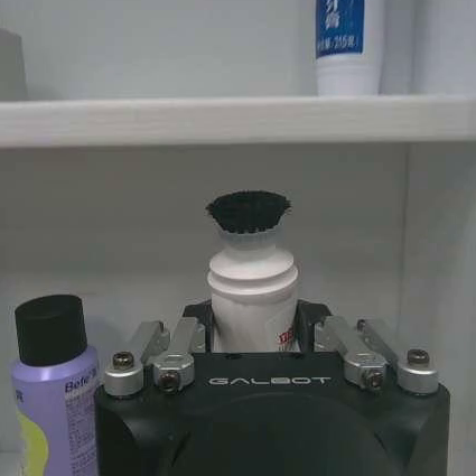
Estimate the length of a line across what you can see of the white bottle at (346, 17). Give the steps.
True span ~ 3.2 cm
Edge pixels: (316, 17), (383, 17)
Span in pixels = 383 - 316 = 67 px
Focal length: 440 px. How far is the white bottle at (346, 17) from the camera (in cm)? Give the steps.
Distance from the camera = focal length * true span / span in pixels = 440 * 3.2 / 67 = 21.0 cm
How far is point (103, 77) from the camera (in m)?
0.235
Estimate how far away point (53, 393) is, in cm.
21.5
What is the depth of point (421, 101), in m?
0.164
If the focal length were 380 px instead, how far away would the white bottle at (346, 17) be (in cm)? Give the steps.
Distance from the camera = focal length * true span / span in pixels = 380 * 3.2 / 67 = 18.1 cm
